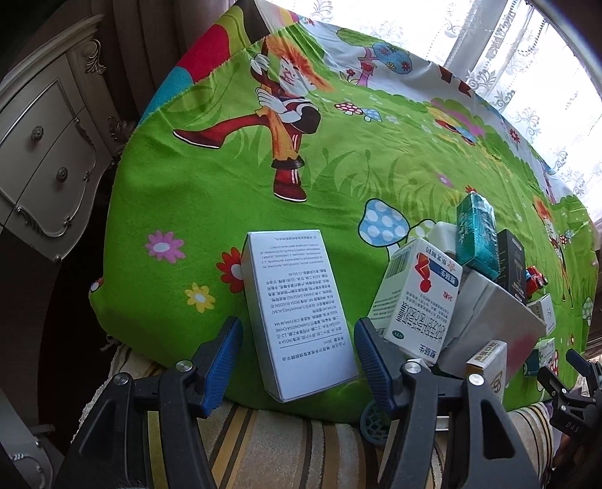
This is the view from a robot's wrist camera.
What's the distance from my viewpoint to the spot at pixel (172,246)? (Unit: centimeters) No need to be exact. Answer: 12
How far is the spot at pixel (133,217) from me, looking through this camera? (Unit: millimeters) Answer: 112
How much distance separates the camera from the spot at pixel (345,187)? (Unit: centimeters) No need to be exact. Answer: 19
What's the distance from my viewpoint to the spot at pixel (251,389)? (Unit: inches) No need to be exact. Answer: 5
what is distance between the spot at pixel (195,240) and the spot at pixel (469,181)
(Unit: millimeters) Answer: 326
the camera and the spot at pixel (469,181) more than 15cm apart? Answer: yes
